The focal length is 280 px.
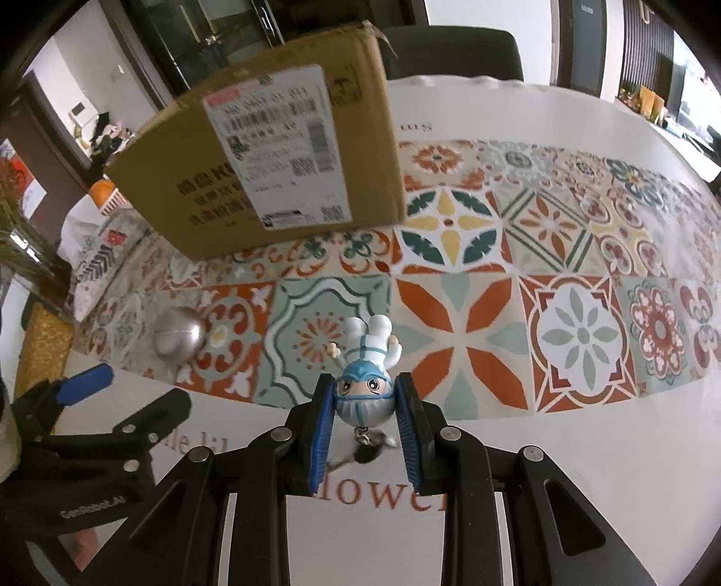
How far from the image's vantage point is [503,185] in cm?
22.3

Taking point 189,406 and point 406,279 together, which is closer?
point 189,406

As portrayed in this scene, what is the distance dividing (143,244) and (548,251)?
0.531 meters

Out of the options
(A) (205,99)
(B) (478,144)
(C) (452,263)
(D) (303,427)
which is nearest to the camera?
(D) (303,427)

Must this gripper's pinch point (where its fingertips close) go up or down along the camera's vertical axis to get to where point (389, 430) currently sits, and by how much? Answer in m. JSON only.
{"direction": "down", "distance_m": 0.035}

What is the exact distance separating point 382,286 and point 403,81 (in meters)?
0.488

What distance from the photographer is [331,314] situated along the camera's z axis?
0.197 meters

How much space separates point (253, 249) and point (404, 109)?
0.308m

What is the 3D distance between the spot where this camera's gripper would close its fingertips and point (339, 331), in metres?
0.067

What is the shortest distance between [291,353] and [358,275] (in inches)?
2.99

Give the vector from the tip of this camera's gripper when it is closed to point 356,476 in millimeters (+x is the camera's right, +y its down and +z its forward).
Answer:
(-6, 62, 15)

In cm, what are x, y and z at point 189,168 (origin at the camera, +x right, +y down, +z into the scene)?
(-12.8, -10.4, 15.4)

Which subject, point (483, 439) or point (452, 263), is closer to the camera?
point (483, 439)

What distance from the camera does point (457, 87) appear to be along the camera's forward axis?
361 millimetres

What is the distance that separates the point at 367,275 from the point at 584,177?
271 mm

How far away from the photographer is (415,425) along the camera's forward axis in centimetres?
8.0

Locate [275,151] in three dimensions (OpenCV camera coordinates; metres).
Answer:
(-0.058, -0.103, 0.153)

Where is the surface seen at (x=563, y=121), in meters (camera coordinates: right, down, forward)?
(0.307, -0.293, 0.269)

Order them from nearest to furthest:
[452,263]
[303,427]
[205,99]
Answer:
[303,427], [205,99], [452,263]

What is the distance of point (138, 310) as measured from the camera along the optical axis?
0.262 m

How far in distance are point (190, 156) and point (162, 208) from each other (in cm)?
7.2

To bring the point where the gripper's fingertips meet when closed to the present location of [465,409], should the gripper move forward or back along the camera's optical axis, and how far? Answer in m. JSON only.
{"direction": "forward", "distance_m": 0.020}

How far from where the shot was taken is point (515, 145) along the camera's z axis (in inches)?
9.84

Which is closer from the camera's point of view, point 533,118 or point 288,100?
point 288,100

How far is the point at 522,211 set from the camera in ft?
0.670

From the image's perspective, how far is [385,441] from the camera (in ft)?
0.491

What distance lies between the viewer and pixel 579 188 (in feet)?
0.670
